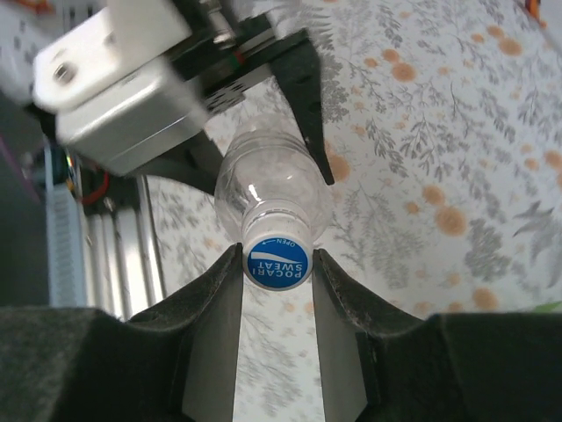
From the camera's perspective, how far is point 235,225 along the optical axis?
0.606 feet

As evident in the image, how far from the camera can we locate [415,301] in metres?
0.419

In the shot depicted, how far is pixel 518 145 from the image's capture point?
1.678 feet

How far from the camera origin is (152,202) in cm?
46.4

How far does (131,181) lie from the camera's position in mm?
468

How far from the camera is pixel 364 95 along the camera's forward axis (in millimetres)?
543

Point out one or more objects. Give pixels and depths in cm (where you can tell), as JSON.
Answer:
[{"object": "clear bottle", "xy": [268, 185]}, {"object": "blue cap", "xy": [278, 266], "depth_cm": 14.1}]

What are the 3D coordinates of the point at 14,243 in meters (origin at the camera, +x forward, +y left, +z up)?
(0.438, 0.344, -0.044)

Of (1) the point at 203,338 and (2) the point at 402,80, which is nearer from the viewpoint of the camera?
(1) the point at 203,338

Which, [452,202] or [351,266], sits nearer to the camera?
[351,266]

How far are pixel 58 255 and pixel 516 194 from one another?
618 millimetres

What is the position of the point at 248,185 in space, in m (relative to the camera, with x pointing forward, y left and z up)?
(0.176, 0.018, 0.012)

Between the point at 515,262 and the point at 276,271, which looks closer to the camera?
the point at 276,271

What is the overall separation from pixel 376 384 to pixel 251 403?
14.38 inches

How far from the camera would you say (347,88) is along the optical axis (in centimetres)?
54.8

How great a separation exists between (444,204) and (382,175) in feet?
0.303

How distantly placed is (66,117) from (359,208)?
38.1 centimetres

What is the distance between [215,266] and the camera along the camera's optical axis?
0.381ft
